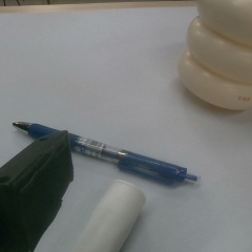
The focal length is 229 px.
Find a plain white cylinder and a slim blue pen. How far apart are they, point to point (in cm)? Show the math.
Plain white cylinder: at (113, 217), depth ≈ 12.3 cm
Slim blue pen: at (107, 153), depth ≈ 17.1 cm
Difference across the image ≈ 3.1 cm
Depth difference = 17.1 - 12.3 = 4.8 cm
Distance = √(difference across the image² + depth difference²) = √(3.1² + 4.8²) = 5.7 cm
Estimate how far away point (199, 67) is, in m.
0.21
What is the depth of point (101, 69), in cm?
26.7
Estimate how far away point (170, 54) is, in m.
0.32
